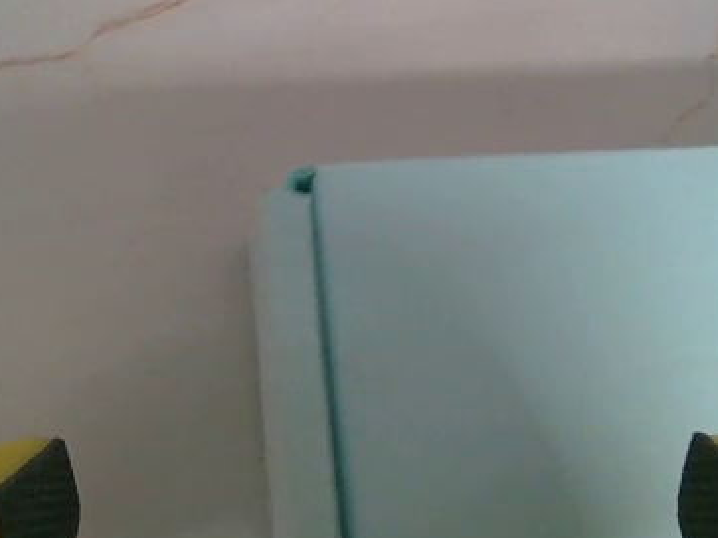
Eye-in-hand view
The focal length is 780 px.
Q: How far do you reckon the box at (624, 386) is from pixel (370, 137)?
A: 6.9 cm
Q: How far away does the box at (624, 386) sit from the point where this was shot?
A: 11.9 cm
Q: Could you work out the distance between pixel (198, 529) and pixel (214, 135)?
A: 7.1 cm
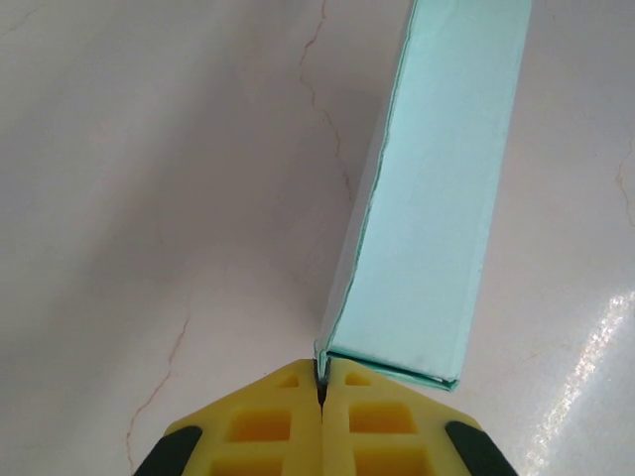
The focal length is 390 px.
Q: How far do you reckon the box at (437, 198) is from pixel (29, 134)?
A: 26.0 cm
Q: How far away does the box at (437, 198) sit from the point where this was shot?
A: 11.0 cm
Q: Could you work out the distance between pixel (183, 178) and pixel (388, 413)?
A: 20.4 cm
